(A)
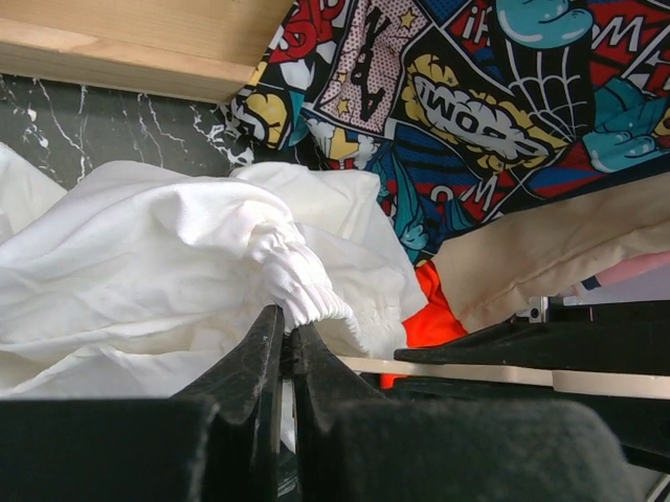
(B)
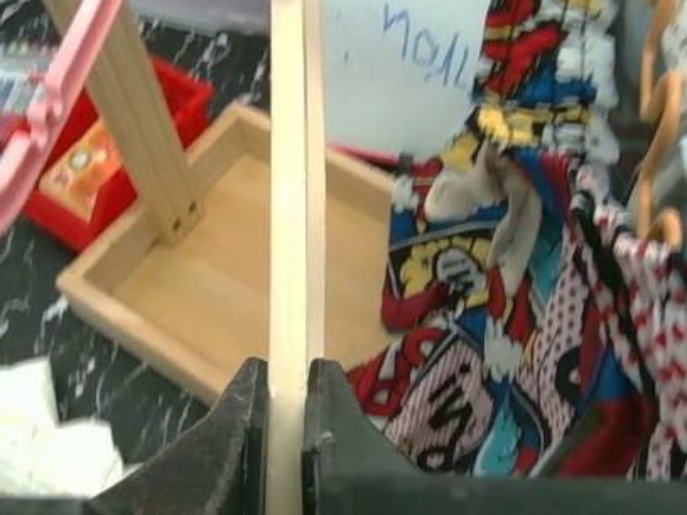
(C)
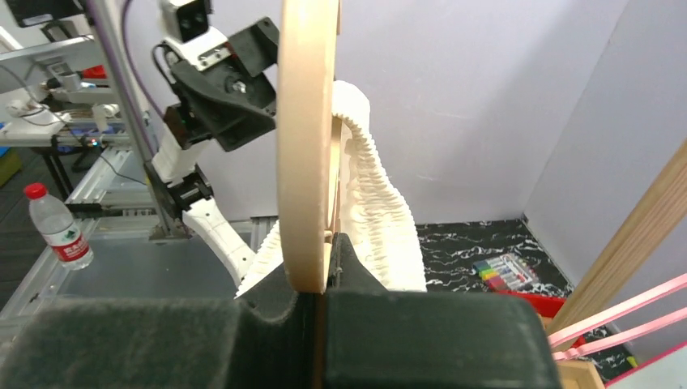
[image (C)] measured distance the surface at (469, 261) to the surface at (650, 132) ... 47.1 cm
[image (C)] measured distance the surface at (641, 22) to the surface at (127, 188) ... 132.2 cm
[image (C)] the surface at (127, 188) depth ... 102.1 cm
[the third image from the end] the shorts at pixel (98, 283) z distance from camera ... 17.8 cm
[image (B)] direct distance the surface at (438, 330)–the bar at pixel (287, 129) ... 38.1 cm
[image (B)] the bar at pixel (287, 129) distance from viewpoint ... 14.0 cm
